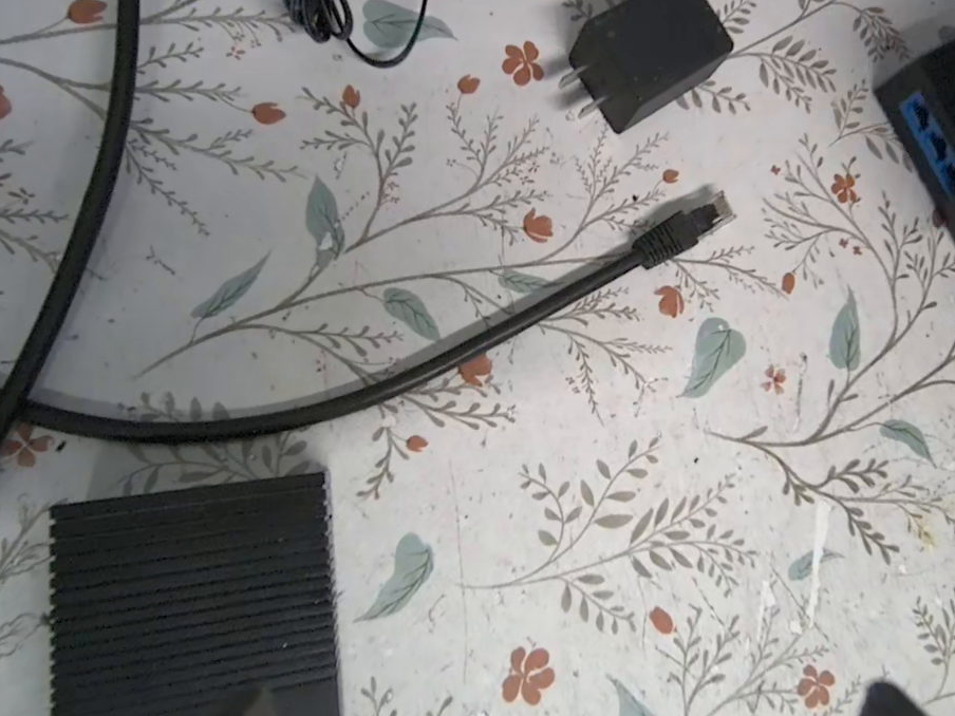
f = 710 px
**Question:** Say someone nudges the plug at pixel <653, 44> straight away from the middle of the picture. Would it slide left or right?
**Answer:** right

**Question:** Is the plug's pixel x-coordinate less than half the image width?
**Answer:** no

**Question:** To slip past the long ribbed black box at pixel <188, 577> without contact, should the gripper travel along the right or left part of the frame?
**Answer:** right

